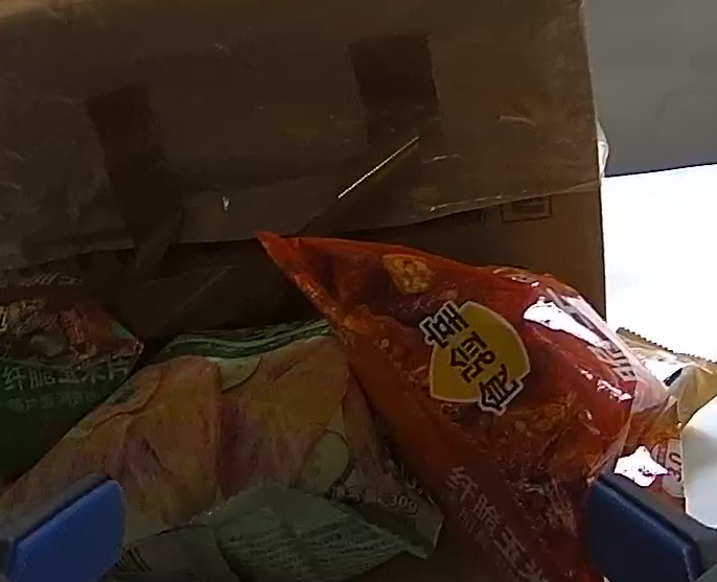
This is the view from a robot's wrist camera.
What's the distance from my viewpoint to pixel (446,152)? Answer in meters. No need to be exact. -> 0.29 m.
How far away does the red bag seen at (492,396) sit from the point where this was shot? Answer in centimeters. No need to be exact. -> 18 cm.
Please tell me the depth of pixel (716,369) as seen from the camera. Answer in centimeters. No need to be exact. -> 29 cm.
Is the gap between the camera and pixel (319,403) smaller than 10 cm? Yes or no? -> No.
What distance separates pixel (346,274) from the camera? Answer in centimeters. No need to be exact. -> 22 cm.
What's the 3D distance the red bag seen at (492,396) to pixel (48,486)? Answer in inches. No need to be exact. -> 5 in.
